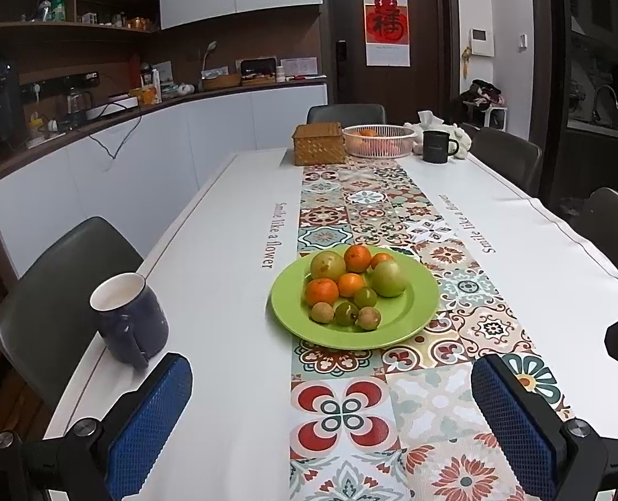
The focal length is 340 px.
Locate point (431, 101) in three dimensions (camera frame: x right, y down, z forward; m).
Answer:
(0.925, -1.163, 2.328)

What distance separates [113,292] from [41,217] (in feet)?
2.370

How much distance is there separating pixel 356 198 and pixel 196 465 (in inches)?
25.36

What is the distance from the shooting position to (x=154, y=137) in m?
1.522

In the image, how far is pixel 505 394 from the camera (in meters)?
0.079

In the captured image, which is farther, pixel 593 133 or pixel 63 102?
pixel 593 133

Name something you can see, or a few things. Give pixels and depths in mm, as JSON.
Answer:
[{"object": "white basket", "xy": [380, 142], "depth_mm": 1038}, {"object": "wicker box", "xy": [319, 143], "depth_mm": 1008}, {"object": "black mug", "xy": [438, 146], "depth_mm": 975}, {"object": "dark blue mug", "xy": [131, 321], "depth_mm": 344}, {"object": "green plate", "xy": [408, 321], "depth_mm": 383}]

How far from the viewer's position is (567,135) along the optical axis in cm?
162.4

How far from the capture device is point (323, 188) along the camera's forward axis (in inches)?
33.37

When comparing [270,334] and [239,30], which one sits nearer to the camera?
[270,334]

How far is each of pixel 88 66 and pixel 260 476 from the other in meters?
2.087

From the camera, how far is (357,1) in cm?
196.8

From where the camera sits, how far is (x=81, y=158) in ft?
3.226

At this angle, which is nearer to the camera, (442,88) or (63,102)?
(63,102)

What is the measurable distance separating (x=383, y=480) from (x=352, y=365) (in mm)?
139

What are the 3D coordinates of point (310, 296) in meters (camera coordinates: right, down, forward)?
(0.002, 0.057, 0.423)

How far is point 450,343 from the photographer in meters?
0.362

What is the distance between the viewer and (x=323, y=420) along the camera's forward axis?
0.296m
